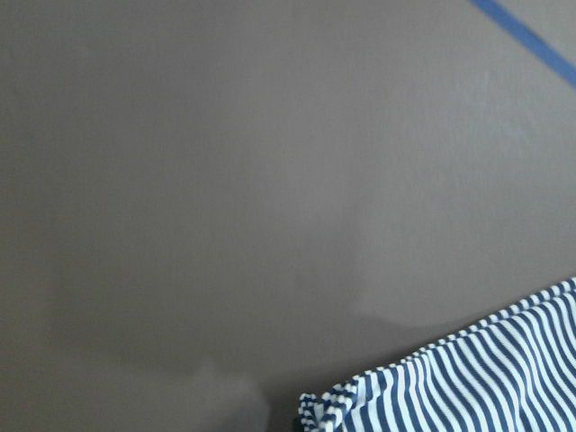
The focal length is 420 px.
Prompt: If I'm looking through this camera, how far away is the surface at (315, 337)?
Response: 7.2 in

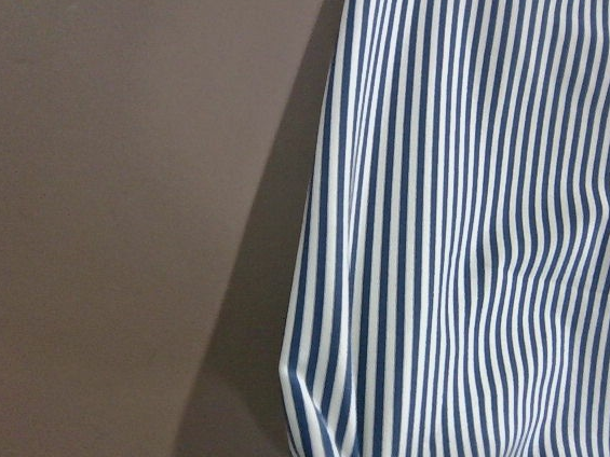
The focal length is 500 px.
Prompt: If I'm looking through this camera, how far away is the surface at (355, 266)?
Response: 8.5 in

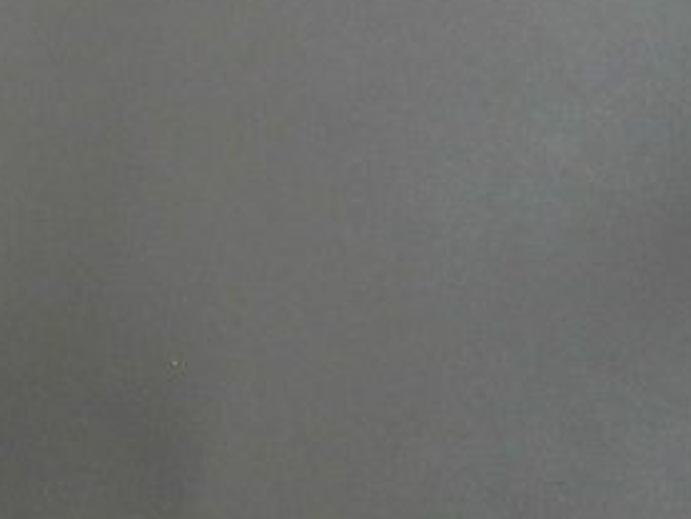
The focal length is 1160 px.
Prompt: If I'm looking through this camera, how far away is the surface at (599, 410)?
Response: 11.7 in

